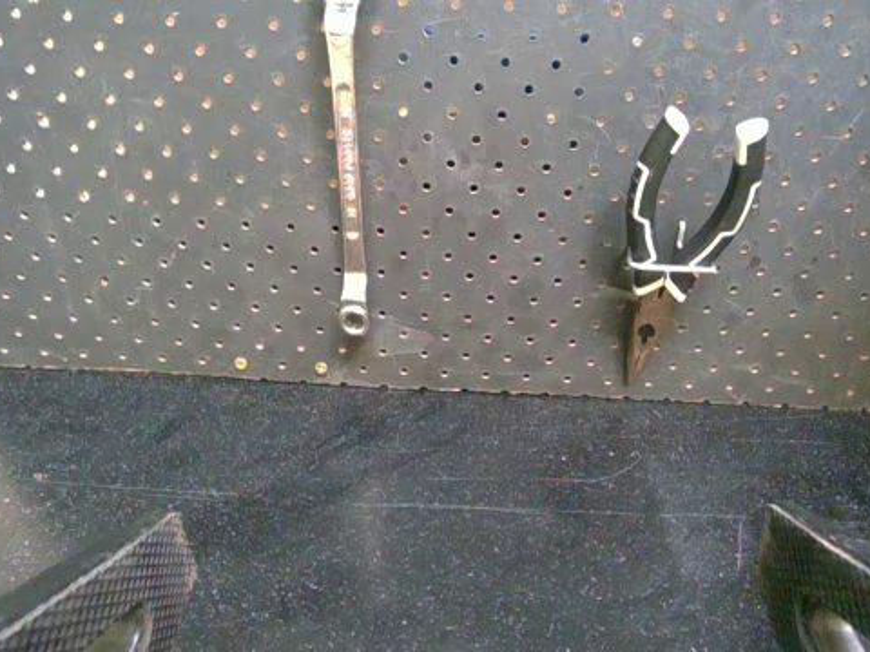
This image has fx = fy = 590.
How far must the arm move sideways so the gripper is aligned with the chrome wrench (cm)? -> left: 7.8 centimetres
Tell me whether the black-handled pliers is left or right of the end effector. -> right
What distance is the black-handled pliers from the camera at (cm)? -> 31.2 centimetres
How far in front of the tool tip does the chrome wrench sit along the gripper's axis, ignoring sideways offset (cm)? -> 24.3 centimetres
